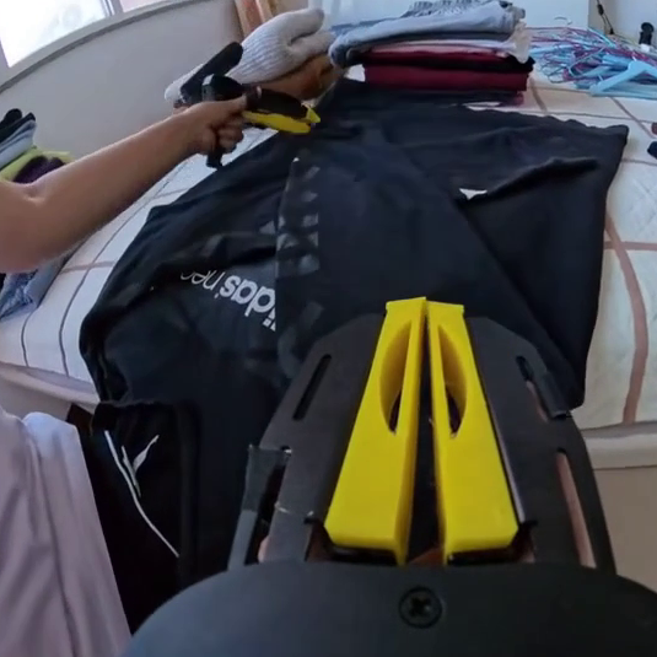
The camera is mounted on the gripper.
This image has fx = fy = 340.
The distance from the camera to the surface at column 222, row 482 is 9.4 inches.
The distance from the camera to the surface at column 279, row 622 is 1.7 inches.
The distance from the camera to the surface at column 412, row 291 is 10.1 inches.
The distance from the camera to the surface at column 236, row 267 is 13.8 inches.
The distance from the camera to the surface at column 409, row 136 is 16.5 inches.
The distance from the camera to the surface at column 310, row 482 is 2.7 inches.
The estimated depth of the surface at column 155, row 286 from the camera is 15.0 inches.
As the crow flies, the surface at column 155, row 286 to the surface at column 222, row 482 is 9.6 inches.
